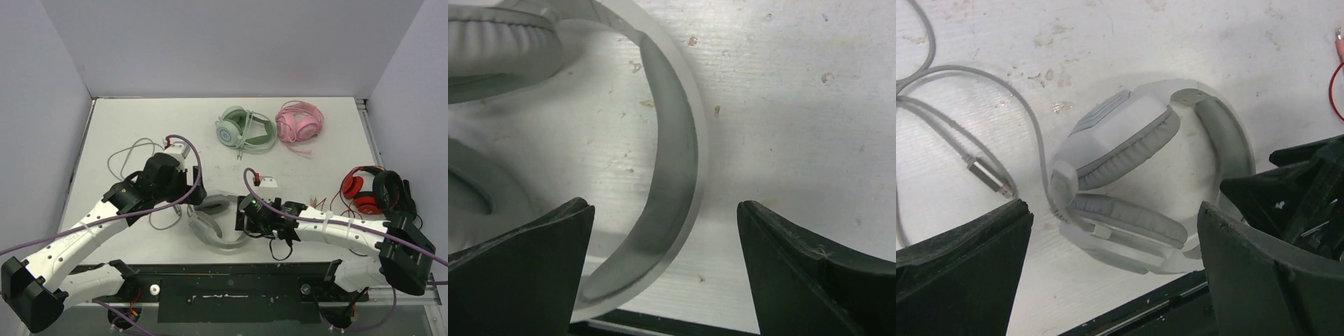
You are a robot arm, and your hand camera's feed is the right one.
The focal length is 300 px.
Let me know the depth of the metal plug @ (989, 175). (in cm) approximately 28.6 cm
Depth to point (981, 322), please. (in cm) approximately 9.9 cm
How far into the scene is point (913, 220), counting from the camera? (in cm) approximately 27.3 cm
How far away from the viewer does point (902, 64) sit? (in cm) approximately 26.3 cm
